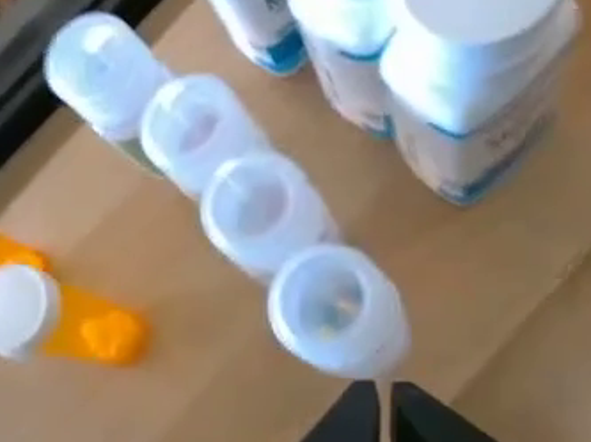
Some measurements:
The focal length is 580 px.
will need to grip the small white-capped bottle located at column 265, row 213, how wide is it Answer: Around 3.1 centimeters
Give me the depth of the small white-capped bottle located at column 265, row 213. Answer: Around 15.9 centimeters
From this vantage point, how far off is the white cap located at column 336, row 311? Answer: Around 15.7 centimeters
